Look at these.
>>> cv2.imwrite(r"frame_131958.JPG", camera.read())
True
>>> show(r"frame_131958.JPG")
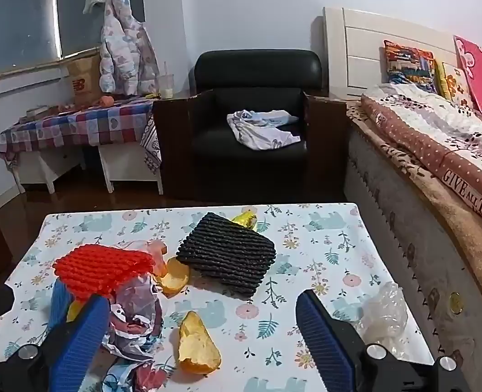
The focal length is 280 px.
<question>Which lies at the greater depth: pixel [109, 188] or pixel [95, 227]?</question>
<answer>pixel [109, 188]</answer>
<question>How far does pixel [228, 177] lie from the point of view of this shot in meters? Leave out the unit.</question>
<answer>1.35</answer>
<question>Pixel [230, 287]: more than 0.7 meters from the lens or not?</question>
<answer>No</answer>
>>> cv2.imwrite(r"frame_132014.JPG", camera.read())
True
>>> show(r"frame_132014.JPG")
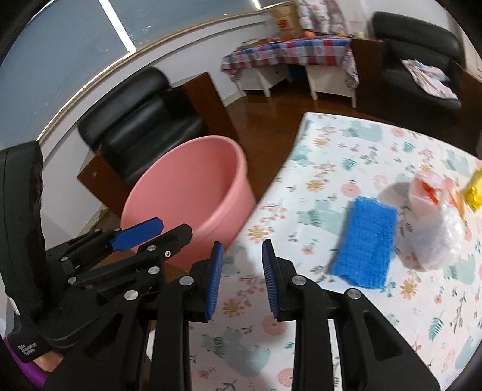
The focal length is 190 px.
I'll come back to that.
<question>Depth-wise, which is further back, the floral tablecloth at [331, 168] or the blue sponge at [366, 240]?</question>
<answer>floral tablecloth</answer>
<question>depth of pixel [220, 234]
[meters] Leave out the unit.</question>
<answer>0.21</answer>
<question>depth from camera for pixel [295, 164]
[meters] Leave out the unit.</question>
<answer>0.24</answer>
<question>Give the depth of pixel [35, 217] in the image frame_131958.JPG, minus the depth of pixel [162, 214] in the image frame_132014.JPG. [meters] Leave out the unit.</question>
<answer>1.02</answer>
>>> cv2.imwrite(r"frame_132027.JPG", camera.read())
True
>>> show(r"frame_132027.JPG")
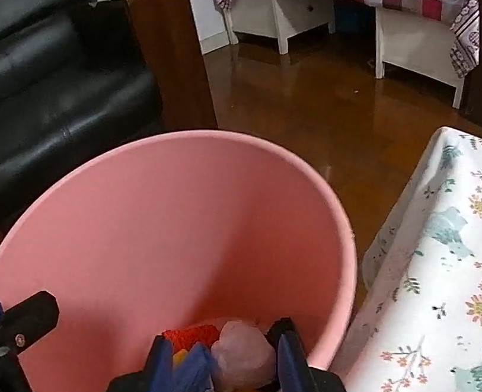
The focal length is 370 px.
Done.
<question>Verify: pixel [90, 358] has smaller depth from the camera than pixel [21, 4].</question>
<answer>Yes</answer>
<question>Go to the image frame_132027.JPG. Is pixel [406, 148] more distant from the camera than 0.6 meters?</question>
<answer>Yes</answer>
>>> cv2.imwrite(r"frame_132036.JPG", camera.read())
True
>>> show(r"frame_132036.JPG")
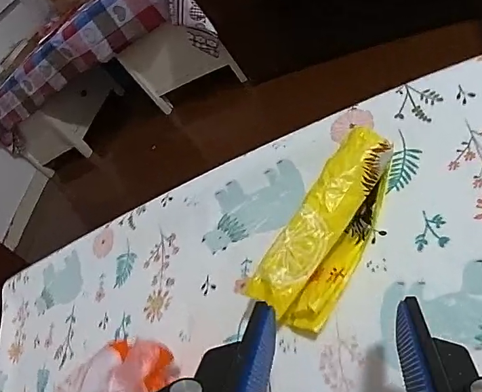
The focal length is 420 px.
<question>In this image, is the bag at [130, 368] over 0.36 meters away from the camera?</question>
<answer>No</answer>
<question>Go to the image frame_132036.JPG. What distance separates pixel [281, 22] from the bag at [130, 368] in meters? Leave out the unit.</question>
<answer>1.09</answer>
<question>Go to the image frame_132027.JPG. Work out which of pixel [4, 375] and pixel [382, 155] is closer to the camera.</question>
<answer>pixel [4, 375]</answer>
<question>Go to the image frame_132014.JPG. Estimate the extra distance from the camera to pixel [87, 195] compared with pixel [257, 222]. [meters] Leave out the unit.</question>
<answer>1.08</answer>
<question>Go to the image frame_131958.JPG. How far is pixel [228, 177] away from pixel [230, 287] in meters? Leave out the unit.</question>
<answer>1.08</answer>
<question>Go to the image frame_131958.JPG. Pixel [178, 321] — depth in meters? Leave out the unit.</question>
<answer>0.25</answer>
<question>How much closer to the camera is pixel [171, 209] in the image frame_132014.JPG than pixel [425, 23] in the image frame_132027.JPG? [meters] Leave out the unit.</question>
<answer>0.73</answer>
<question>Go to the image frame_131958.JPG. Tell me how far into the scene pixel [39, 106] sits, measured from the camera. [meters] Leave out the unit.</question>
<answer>1.72</answer>
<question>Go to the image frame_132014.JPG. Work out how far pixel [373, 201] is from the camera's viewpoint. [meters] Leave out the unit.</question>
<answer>0.16</answer>
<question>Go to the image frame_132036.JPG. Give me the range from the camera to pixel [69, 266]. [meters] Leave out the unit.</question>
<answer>0.30</answer>
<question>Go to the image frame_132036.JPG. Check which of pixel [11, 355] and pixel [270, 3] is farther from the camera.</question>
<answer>pixel [270, 3]</answer>
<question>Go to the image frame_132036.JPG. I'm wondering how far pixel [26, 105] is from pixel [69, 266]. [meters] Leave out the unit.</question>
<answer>1.60</answer>
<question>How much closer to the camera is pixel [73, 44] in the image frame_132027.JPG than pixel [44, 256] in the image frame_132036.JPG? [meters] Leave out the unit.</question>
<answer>0.47</answer>
